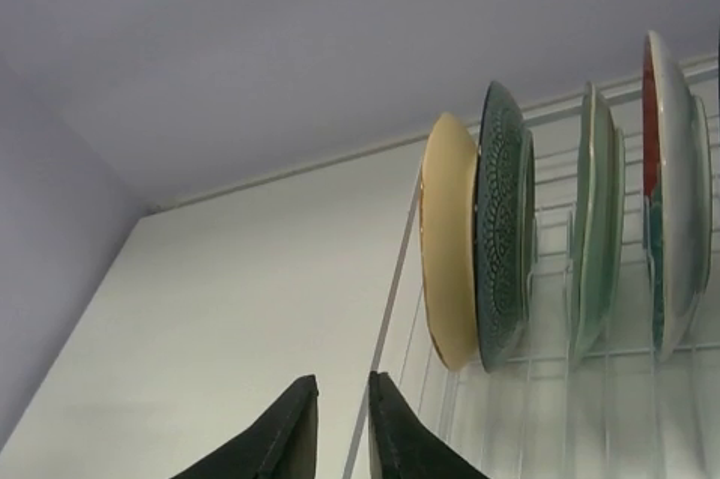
rack pixel = (632, 410)
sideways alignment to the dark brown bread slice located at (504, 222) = Not in the image.
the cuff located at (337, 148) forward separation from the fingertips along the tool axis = Cuff not found.
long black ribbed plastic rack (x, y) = Not found.
